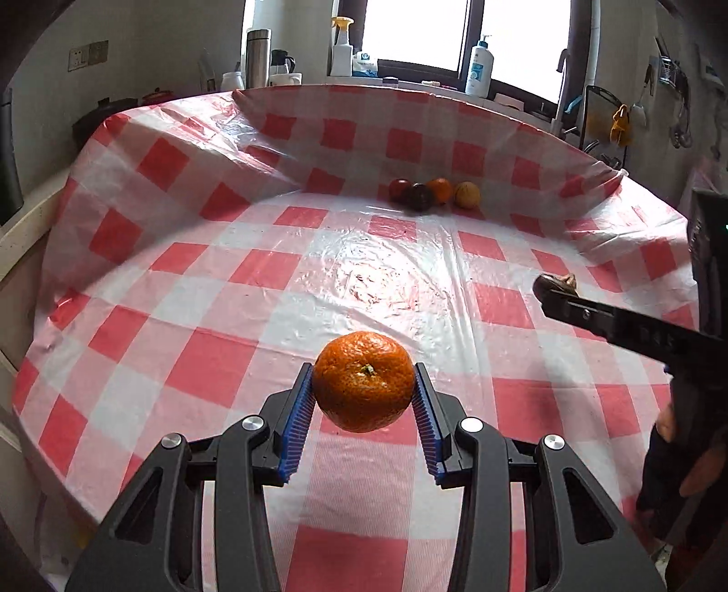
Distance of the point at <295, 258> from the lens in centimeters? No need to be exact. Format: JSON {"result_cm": 27}
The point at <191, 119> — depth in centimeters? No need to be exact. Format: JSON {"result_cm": 30}
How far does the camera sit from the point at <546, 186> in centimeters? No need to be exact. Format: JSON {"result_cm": 41}
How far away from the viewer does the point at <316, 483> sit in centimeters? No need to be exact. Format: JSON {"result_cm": 13}
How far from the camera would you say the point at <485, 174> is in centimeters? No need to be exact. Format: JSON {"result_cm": 42}
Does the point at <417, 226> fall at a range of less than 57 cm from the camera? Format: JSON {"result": true}
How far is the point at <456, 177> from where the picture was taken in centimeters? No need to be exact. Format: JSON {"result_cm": 43}
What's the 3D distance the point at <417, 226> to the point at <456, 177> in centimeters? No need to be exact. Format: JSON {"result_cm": 17}
